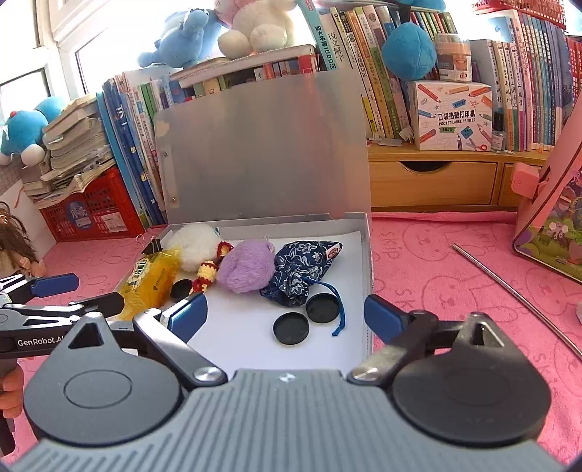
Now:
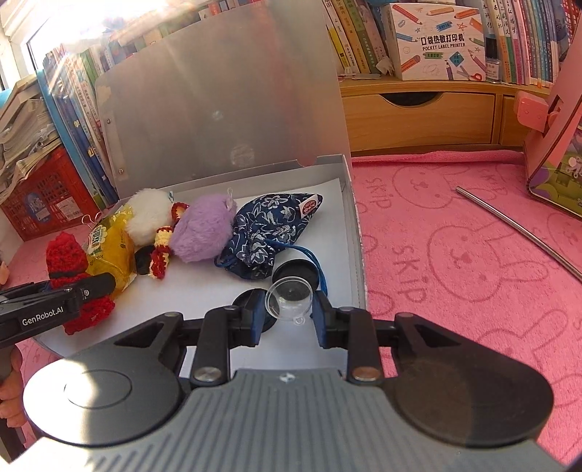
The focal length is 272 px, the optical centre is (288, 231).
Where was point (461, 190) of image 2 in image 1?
[456, 246]
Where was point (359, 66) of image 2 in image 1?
[385, 132]
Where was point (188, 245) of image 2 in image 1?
[243, 279]
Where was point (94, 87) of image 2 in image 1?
[152, 120]
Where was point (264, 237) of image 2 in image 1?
[300, 275]
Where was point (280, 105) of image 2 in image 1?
[319, 166]
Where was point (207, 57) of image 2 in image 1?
[260, 116]
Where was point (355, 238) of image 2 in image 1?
[368, 282]
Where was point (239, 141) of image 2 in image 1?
[282, 191]
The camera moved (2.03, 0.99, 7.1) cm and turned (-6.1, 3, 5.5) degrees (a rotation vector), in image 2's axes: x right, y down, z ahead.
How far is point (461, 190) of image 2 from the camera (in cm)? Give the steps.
Match in image 1: (456, 246)
Lens distortion: too large to triangulate
Depth by eye ≈ 22.6 cm
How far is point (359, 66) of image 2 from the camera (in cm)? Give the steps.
Match in image 1: (385, 132)
Lens distortion: too large to triangulate
Depth by eye ≈ 29.8 cm
